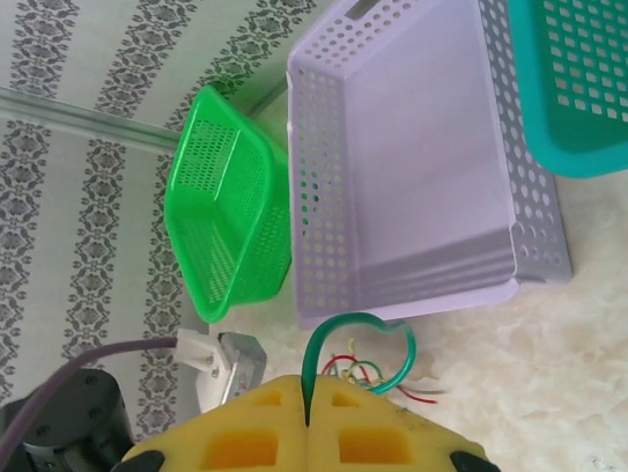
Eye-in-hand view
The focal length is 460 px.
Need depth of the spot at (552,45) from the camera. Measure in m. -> 0.265 meters
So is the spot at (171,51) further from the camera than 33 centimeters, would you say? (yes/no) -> yes
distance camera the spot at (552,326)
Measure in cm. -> 33.5 centimeters
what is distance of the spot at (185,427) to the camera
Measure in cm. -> 7.1 centimeters
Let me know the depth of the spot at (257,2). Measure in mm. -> 602 millimeters
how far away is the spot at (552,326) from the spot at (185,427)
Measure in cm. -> 33.0 centimeters
